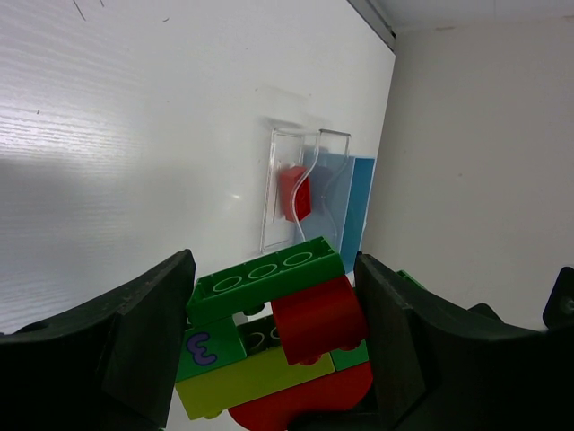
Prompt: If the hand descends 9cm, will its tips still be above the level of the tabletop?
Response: Yes

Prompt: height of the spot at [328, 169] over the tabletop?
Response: ~4.0cm

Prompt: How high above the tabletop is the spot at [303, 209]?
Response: ~2.5cm

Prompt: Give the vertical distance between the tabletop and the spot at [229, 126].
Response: ~0.0cm

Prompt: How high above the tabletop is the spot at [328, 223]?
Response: ~5.1cm

